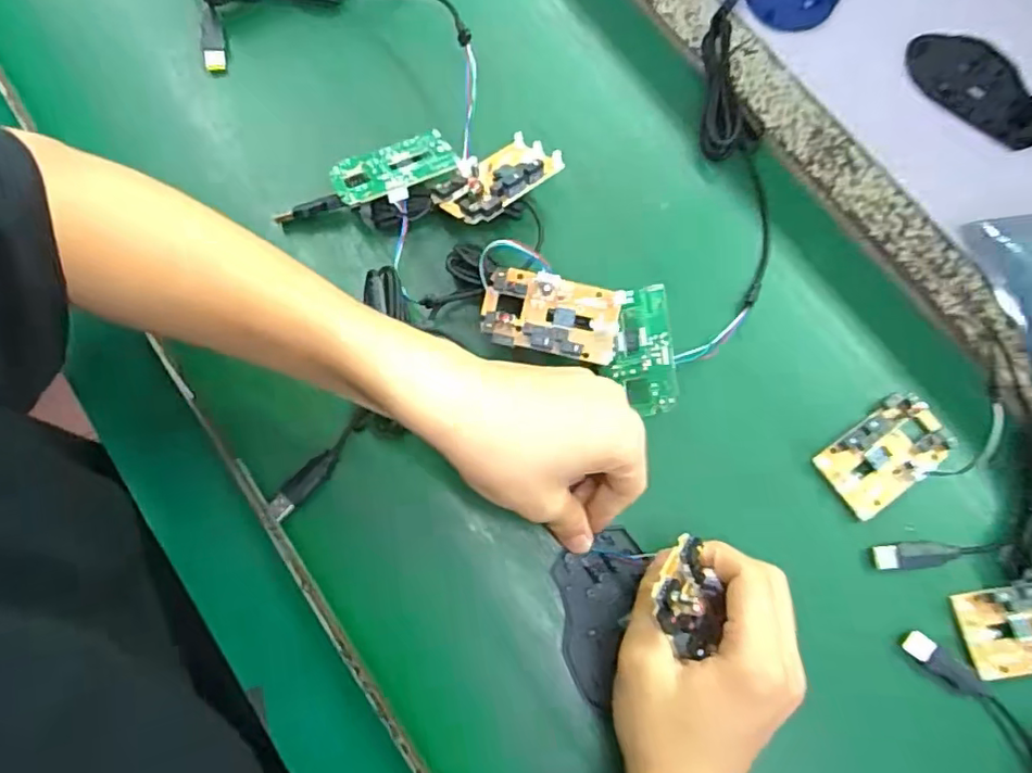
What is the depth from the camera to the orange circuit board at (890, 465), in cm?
37.5
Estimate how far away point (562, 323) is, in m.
0.360
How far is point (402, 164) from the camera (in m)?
0.395
